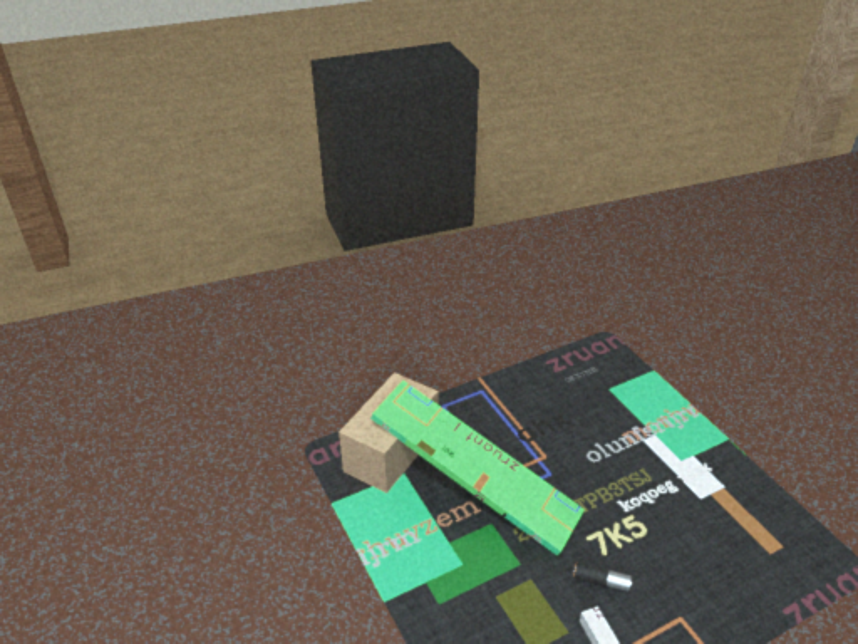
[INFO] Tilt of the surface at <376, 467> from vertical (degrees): 0
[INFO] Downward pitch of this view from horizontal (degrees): 40
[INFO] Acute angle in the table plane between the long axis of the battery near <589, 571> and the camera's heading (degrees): 73
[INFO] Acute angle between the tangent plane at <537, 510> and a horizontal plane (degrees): 19
